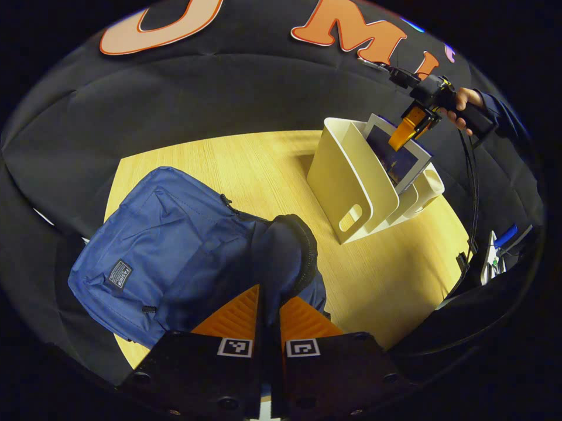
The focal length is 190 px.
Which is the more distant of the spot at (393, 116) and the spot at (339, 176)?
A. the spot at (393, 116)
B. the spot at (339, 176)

A. the spot at (393, 116)

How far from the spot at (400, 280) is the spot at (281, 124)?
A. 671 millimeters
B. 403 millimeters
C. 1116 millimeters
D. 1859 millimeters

A. 671 millimeters

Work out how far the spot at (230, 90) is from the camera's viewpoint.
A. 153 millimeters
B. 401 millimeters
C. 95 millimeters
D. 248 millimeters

B. 401 millimeters

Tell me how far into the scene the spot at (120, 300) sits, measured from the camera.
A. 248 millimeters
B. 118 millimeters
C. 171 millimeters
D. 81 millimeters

C. 171 millimeters

